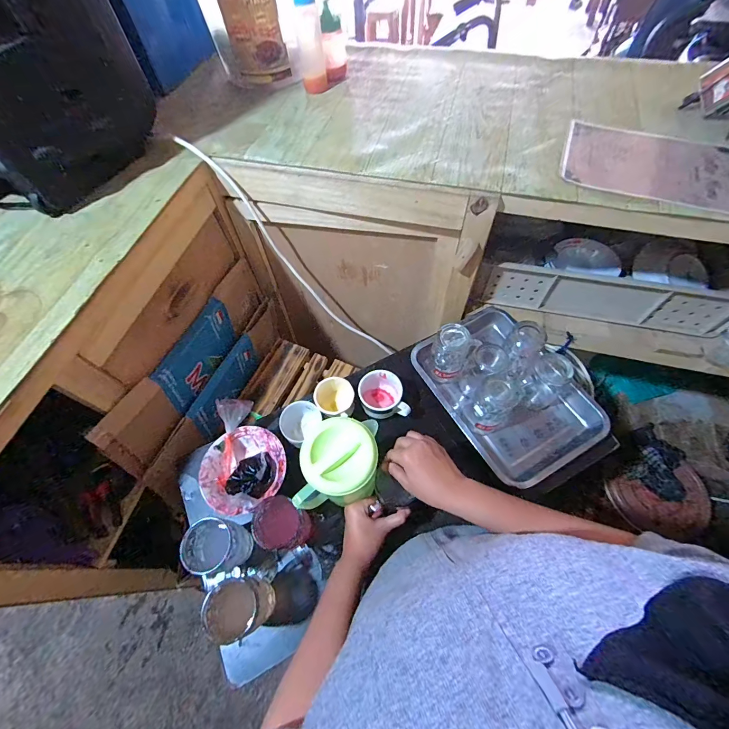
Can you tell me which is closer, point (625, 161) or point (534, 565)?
point (534, 565)

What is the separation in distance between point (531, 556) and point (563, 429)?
51.2cm

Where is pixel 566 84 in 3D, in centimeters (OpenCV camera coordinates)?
(46.0, -63.7, 79.0)

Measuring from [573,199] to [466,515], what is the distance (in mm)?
544

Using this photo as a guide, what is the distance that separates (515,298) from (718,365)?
1.633 feet

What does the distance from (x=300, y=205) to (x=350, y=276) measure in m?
0.222

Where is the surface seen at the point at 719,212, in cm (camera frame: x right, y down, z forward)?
(57.1, -24.5, 55.9)

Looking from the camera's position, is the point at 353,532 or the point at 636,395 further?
the point at 636,395

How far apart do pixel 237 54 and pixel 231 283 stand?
0.510m

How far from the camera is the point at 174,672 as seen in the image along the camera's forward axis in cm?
118.0

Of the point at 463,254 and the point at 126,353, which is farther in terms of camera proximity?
the point at 463,254

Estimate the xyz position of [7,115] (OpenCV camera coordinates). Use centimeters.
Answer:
(-54.0, -37.6, 52.5)

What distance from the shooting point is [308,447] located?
50.2 centimetres

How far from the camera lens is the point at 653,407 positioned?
4.225 feet

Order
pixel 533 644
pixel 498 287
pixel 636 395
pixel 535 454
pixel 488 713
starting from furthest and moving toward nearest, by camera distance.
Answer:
pixel 636 395, pixel 498 287, pixel 535 454, pixel 533 644, pixel 488 713

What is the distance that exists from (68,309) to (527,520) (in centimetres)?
69.3

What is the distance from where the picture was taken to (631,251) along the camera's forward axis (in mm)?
844

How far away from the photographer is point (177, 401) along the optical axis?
71.6cm

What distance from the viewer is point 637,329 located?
0.849m

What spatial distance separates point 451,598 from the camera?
0.264 metres

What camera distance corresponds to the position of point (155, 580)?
2.554 feet

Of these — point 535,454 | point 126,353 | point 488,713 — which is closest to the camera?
point 488,713

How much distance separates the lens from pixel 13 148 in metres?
0.549
